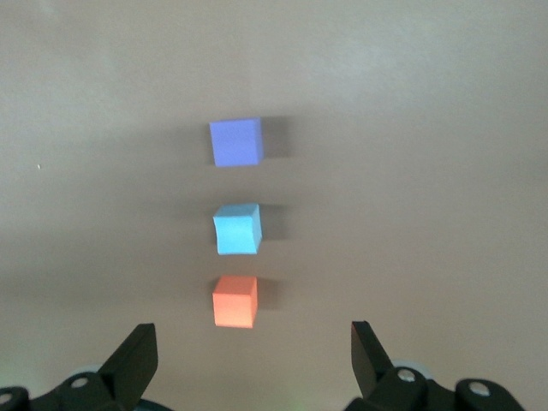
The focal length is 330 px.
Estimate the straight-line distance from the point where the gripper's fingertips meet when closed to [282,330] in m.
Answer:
0.475

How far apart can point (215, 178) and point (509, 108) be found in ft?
1.411

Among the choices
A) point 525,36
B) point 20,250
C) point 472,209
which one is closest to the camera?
point 525,36

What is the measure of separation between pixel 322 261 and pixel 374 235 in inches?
3.76

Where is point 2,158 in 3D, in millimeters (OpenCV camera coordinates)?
(-463, -81, 554)

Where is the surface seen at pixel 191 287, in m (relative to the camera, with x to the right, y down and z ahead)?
(-0.154, 0.146, 0.599)

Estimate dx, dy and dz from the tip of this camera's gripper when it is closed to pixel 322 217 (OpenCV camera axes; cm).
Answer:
(8.4, -4.2, 36.3)

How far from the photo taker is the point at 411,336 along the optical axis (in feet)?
1.901

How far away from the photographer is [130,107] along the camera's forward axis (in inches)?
19.77

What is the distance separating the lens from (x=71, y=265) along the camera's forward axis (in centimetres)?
61.2

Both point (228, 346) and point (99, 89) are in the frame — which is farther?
point (228, 346)

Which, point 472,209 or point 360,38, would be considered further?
point 472,209

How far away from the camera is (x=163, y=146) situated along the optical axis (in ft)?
1.697

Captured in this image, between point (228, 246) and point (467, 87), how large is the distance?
399 millimetres

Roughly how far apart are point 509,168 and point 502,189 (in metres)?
0.032

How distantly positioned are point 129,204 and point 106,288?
18.5cm

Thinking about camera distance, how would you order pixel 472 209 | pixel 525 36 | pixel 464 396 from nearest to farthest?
1. pixel 464 396
2. pixel 525 36
3. pixel 472 209

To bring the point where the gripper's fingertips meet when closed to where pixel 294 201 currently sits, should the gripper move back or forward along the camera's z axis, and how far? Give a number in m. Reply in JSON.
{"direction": "forward", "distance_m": 0.360}

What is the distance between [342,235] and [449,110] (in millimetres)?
236

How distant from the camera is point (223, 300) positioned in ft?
1.740

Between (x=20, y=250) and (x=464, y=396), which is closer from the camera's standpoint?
(x=464, y=396)

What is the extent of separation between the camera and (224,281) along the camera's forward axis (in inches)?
22.37

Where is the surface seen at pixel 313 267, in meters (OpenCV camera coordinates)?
(0.063, 0.102, 0.557)

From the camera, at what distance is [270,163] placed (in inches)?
19.99

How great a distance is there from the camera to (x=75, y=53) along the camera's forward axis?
0.485 metres

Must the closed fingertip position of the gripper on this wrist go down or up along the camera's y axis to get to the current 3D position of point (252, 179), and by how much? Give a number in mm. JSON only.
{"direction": "up", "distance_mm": 103}

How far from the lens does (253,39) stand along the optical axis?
45.2 cm
